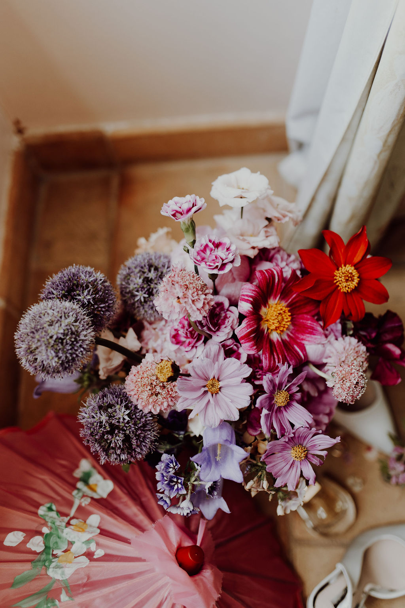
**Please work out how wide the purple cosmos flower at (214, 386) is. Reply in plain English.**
From the image, the width of the purple cosmos flower at (214, 386) is estimated at 7.0 centimeters.

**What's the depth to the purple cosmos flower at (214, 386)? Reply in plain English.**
The depth of the purple cosmos flower at (214, 386) is 50.7 centimeters.

